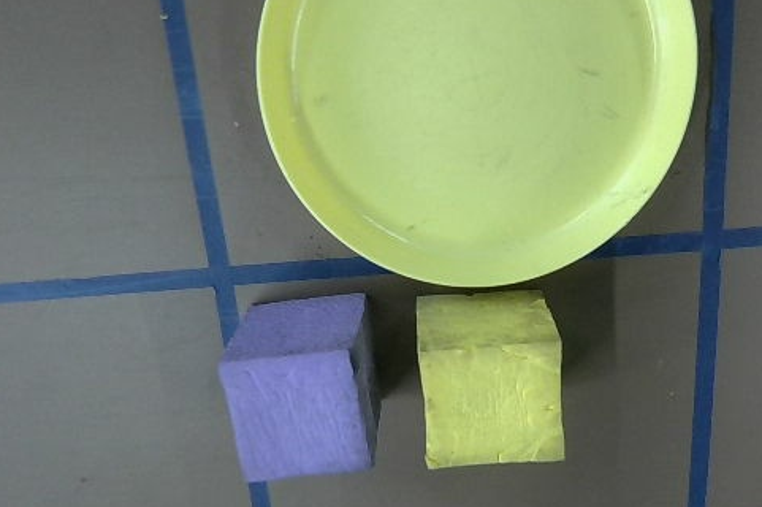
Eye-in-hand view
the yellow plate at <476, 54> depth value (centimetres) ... 32.1
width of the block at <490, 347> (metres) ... 0.058
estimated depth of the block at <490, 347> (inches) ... 12.0
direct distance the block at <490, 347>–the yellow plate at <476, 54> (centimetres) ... 12.8
